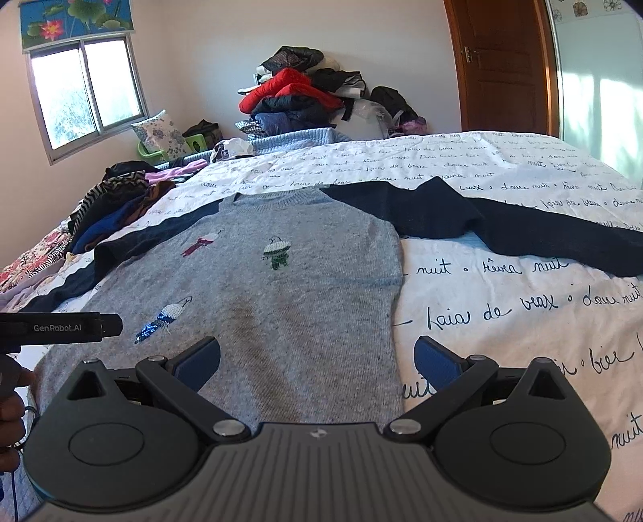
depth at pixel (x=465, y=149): 527 millimetres
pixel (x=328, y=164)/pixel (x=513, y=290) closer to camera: Pixel (x=513, y=290)
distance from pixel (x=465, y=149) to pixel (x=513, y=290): 436 millimetres
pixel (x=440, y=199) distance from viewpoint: 323 millimetres
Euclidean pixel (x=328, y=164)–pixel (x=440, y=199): 337 millimetres
